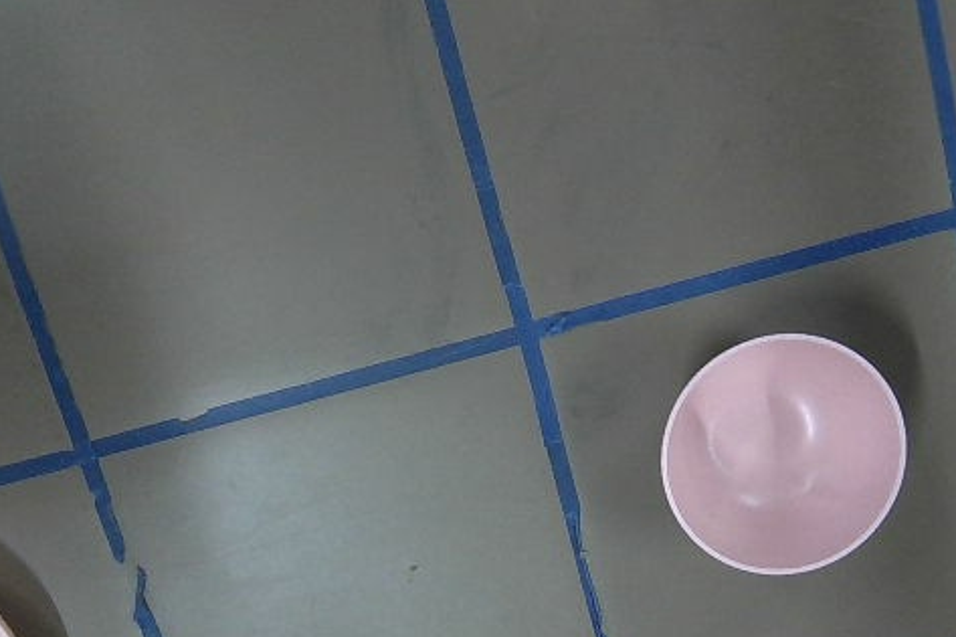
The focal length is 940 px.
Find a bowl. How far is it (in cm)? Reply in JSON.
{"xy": [783, 449], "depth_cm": 50.9}
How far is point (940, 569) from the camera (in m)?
0.531
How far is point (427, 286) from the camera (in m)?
0.490
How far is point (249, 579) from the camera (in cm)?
51.9
